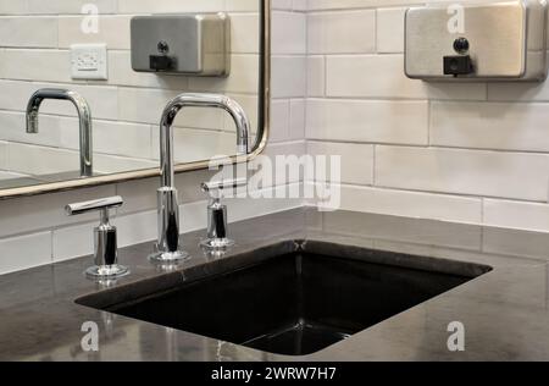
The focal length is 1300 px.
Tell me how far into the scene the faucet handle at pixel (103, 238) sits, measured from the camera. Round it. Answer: Its depth is about 5 ft.
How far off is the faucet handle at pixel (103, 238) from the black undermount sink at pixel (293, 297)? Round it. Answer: Around 1 ft, point to point.
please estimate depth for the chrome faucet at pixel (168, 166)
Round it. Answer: I'd estimate 5 ft.
